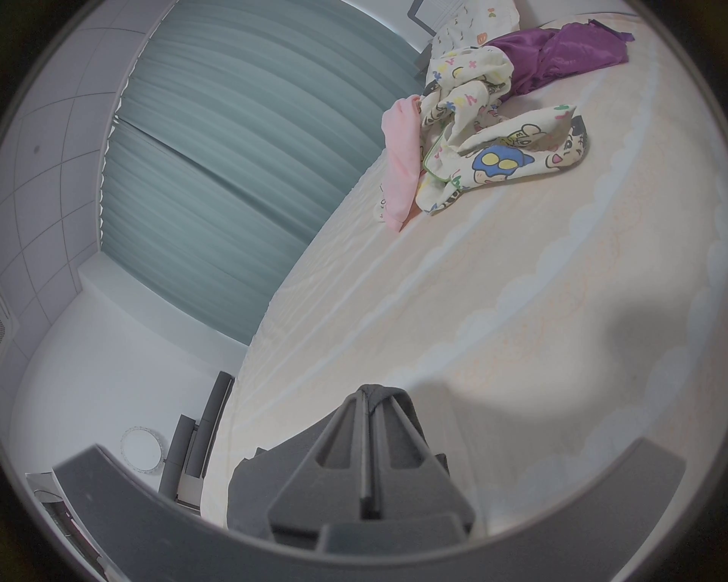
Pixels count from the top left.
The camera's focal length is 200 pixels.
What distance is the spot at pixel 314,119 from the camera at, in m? 1.017 meters
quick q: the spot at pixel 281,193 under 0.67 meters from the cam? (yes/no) no
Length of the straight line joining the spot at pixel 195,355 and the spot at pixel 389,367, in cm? 258.6 centimeters
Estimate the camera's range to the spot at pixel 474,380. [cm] 8.2 centimeters
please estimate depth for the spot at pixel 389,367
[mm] 132 millimeters
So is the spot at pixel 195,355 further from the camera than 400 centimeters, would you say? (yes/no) no
